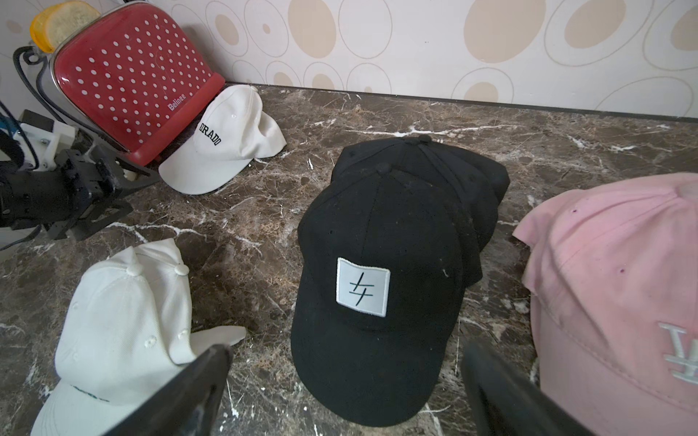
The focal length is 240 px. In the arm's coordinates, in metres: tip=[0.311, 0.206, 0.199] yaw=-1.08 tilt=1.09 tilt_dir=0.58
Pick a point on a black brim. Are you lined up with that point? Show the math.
Black brim: at (366, 373)
Spot straight below the gripper: (378, 382)
Offset right in the image ≈ -0.011 m
Offset up in the image ≈ 0.007 m
Image right, in the arm's axes = (cos(yaw), sin(yaw)) = (cos(-1.08), sin(-1.08)) = (0.471, -0.882)
Image up, in the arm's axes = (-sin(yaw), cos(yaw)) = (0.882, 0.471)
Move = offset right * image right + offset up * image up = -0.011 * (0.471, -0.882) + 0.007 * (0.882, 0.471) = (0.001, 0.013) m
New position = tip + move = (0.311, 0.206) + (0.001, 0.013) = (0.312, 0.219) m
Length of the move = sqrt(0.001^2 + 0.013^2) = 0.013 m
Lined up (within 0.02 m)? 0.013 < 0.02, so yes
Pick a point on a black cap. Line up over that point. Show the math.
Black cap: at (389, 241)
Spot straight below the gripper: (378, 382)
Offset right in the image ≈ 0.020 m
Offset up in the image ≈ 0.089 m
Image right, in the arm's axes = (cos(yaw), sin(yaw)) = (cos(-1.08), sin(-1.08)) = (0.471, -0.882)
Image up, in the arm's axes = (-sin(yaw), cos(yaw)) = (0.882, 0.471)
Move = offset right * image right + offset up * image up = 0.020 * (0.471, -0.882) + 0.089 * (0.882, 0.471) = (0.088, 0.024) m
New position = tip + move = (0.311, 0.206) + (0.088, 0.024) = (0.399, 0.230) m
Length of the move = sqrt(0.088^2 + 0.024^2) = 0.091 m
Lined up already (within 0.02 m)? 0.091 >= 0.02, so no
